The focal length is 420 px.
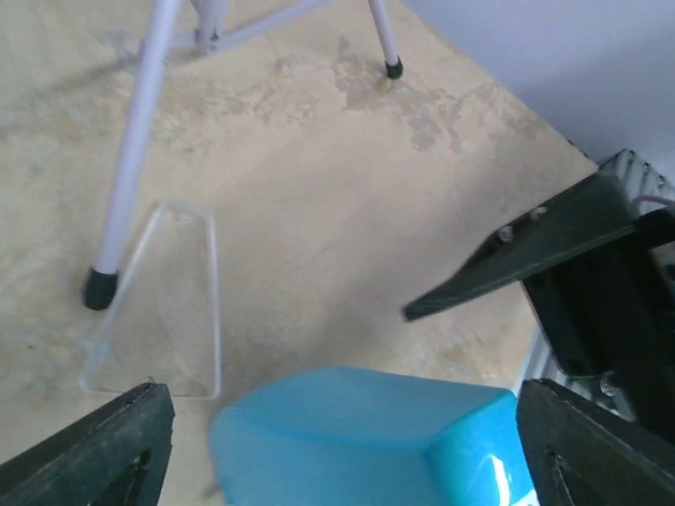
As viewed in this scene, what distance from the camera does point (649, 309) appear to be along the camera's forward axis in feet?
0.49

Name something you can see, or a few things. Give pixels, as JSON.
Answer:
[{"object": "clear trapezoid cover", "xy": [166, 302]}]

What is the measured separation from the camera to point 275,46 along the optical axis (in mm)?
446

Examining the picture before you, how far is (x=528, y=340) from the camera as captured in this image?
396 millimetres

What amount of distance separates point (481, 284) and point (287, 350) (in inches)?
7.92

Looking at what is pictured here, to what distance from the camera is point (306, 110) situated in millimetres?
421

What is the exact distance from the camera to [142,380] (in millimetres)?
262

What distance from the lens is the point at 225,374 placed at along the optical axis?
28.2 centimetres

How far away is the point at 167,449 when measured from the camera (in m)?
0.09

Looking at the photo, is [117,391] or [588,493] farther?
[117,391]

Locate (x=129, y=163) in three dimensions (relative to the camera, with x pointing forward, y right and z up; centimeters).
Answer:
(23.7, -11.8, 5.1)

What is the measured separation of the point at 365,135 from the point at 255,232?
0.564 ft

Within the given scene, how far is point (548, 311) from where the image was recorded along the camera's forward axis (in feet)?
0.59

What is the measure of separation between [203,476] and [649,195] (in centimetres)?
66.9

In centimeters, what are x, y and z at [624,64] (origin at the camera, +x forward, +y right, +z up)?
(55.6, 38.3, 25.2)

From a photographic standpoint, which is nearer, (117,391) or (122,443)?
(122,443)

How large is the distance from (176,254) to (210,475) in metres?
0.15

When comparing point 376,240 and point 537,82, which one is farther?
point 537,82
